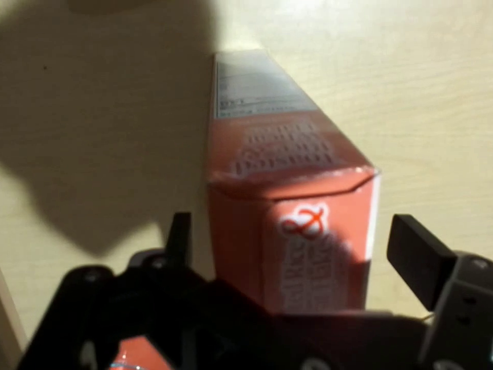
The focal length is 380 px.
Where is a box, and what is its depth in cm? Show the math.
Location: (292, 179)
Edges: (207, 178), (378, 187)
Apparent span = sqrt((378 - 207)^2 + (187 - 178)^2) = 171 px
Actual span: about 5.0 cm
Distance = focal length * actual span / apparent span = 380 * 5.0 / 171 = 11.1 cm
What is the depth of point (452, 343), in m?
0.076
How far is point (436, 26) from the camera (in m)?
0.339
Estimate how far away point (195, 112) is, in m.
0.373
